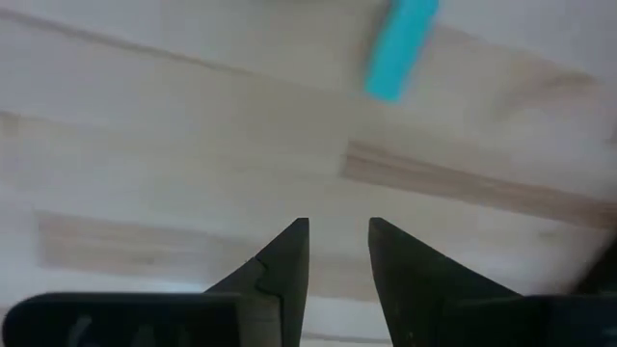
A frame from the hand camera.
Q1. Pick the nearer of the spot at (310, 223) and the spot at (383, 106). Reply in plain English.
A1. The spot at (383, 106) is closer to the camera.

Q2. closer to camera: the spot at (452, 184) or the spot at (229, 58)? Reply in plain English.
A2. The spot at (229, 58) is nearer.

Q3. I'd like the distance from the camera to the spot at (270, 126). No need to be exact. Reply in plain English.
A3. Looks like 0.16 meters.

Q4. How far does the spot at (116, 229) lie from the point of view of this shot? No need to be exact. Reply in plain English.
A4. About 0.18 meters.

Q5. Work out how far the spot at (270, 126) is from the spot at (244, 67). No need to be exact. Reply in plain English.
A5. Estimated: 0.03 meters.

Q6. Tell me the distance from the viewpoint to the spot at (244, 67). No need to be exact. Reply in plain English.
A6. 0.15 meters.

